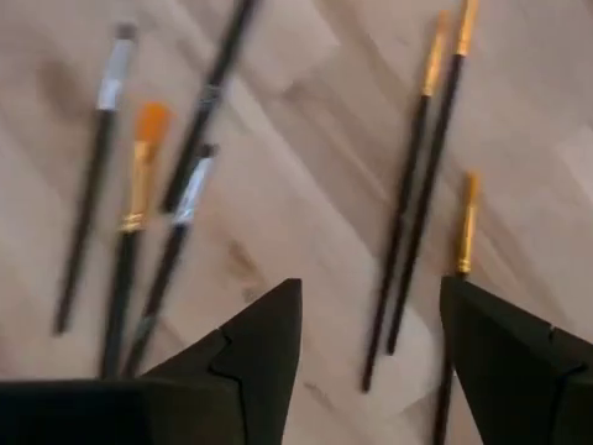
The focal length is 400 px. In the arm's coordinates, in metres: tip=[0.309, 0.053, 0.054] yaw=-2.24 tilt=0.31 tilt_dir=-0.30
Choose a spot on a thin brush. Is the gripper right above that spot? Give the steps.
Thin brush: at (125, 32)
Where the gripper would land: (382, 254)
Error right in the picture: about -0.112 m
Error up in the picture: about 0.096 m
Picture right, in the arm's axes = (cos(yaw), sin(yaw)) = (cos(-2.24), sin(-2.24)) = (-0.620, -0.784)
Picture up, in the arm's axes = (-sin(yaw), cos(yaw)) = (0.784, -0.620)
Move = error right * picture right + error up * picture up = -0.112 * (-0.620, -0.784) + 0.096 * (0.784, -0.620) = (0.145, 0.028) m
Target = tip + move = (0.309, 0.053) + (0.145, 0.028) = (0.454, 0.081) m
Length of the move = sqrt(0.145^2 + 0.028^2) = 0.148 m
Lined up (within 0.02 m)? 0.148 >= 0.02, so no
